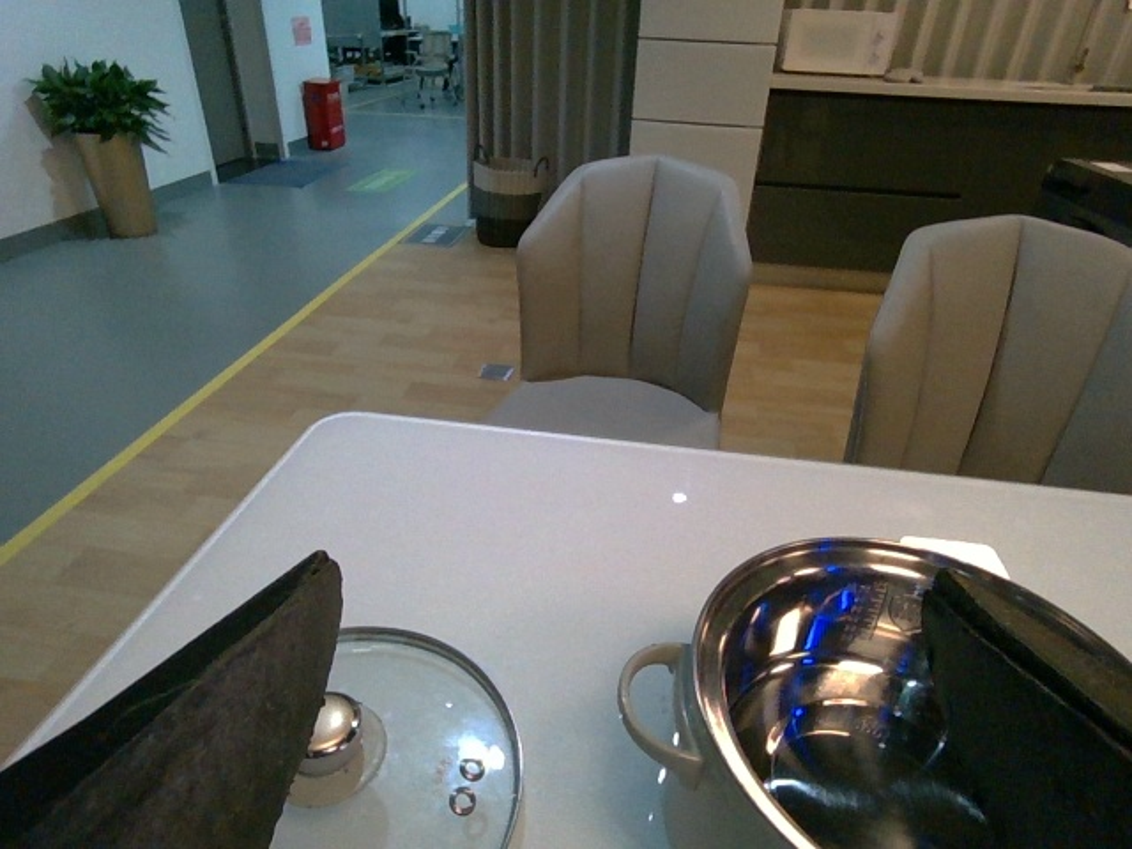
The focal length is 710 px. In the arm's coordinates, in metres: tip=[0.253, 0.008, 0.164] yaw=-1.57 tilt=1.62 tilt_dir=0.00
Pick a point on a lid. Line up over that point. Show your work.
Lid: at (416, 726)
Where the gripper would land: below the picture
Gap right in the picture ≈ -0.097 m
Gap up in the picture ≈ 0.255 m
Picture right, in the arm's axes = (cos(yaw), sin(yaw)) = (cos(-1.57), sin(-1.57)) = (0.001, -1.000)
Picture up, in the arm's axes = (-sin(yaw), cos(yaw)) = (1.000, 0.001)
Move = gap right * picture right + gap up * picture up = -0.097 * (0.001, -1.000) + 0.255 * (1.000, 0.001) = (0.255, 0.097) m
Goal = tip + move = (0.253, 0.008) + (0.255, 0.097) = (0.508, 0.105) m
Length of the move = sqrt(0.255^2 + 0.097^2) = 0.273 m
Lined up to begin with (within 0.02 m)? 0.273 >= 0.02, so no
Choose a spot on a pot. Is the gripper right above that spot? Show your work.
Pot: at (726, 604)
Where the gripper would land: below the picture
Gap right in the picture ≈ 0.092 m
Gap up in the picture ≈ 0.235 m
Picture right, in the arm's axes = (cos(yaw), sin(yaw)) = (cos(-1.57), sin(-1.57)) = (0.001, -1.000)
Picture up, in the arm's axes = (-sin(yaw), cos(yaw)) = (1.000, 0.001)
Move = gap right * picture right + gap up * picture up = 0.092 * (0.001, -1.000) + 0.235 * (1.000, 0.001) = (0.235, -0.092) m
Goal = tip + move = (0.253, 0.008) + (0.235, -0.092) = (0.488, -0.084) m
Length of the move = sqrt(0.235^2 + (-0.092)^2) = 0.252 m
Lined up (within 0.02 m)? 0.252 >= 0.02, so no
